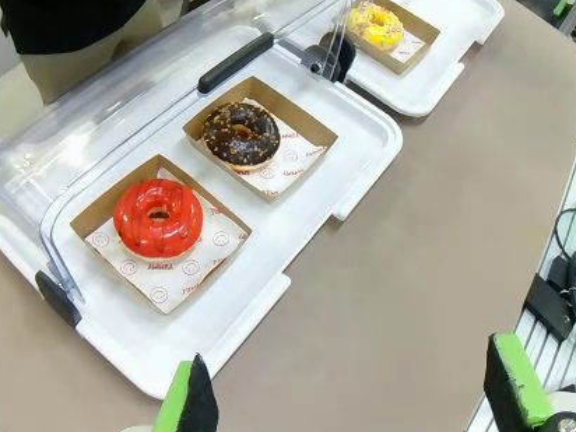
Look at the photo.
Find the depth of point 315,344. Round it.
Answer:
About 51 cm.
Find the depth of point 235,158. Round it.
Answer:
About 58 cm.
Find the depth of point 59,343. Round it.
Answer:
About 45 cm.
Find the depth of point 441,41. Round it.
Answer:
About 81 cm.
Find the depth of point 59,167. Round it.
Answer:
About 36 cm.
